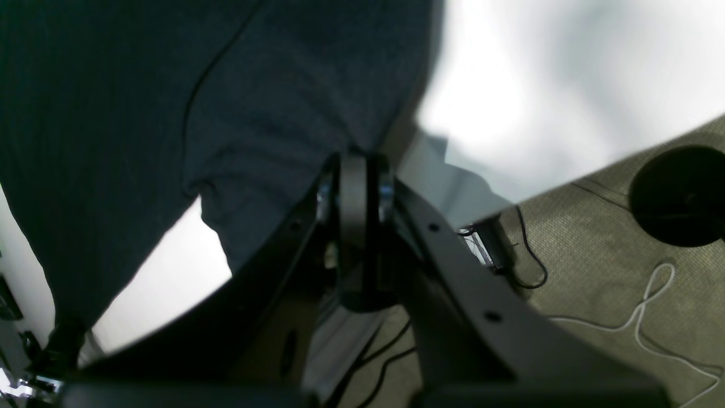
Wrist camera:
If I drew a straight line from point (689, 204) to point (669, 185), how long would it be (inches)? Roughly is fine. Somewhere around 2 inches.
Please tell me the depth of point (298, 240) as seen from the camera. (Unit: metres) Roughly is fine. 0.08 metres from the camera.
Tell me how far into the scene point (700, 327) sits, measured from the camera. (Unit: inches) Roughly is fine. It's about 27 inches away.
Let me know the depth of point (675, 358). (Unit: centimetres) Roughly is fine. It's roughly 74 centimetres from the lens.
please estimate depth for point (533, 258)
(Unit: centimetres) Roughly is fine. Depth: 82 centimetres.
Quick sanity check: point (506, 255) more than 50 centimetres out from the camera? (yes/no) Yes.
